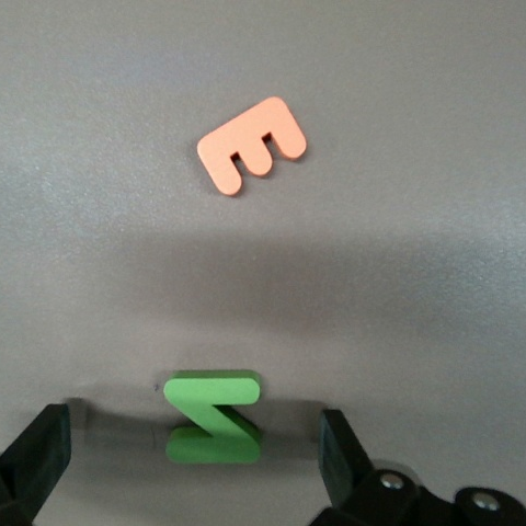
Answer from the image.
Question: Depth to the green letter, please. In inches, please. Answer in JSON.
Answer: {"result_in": 5.6}

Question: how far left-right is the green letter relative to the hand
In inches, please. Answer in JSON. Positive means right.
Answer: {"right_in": 0.4}

